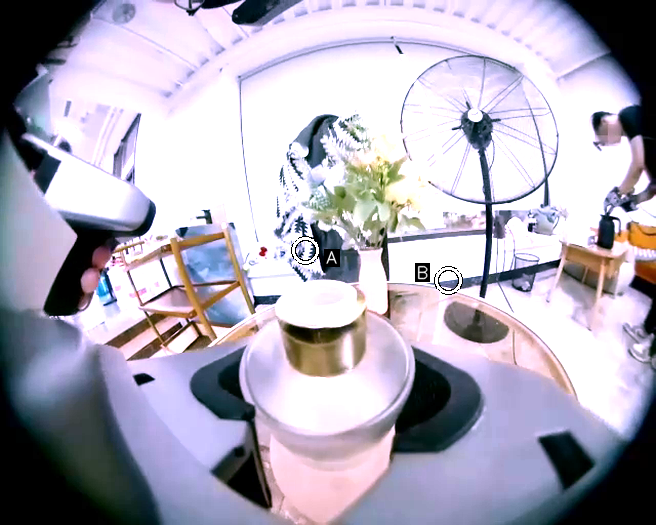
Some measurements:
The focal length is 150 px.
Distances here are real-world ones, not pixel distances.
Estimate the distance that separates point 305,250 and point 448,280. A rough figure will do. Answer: Close to 110 cm.
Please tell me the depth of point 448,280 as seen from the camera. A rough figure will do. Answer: Approximately 102 cm.
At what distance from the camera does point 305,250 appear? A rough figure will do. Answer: I'd estimate 65 cm.
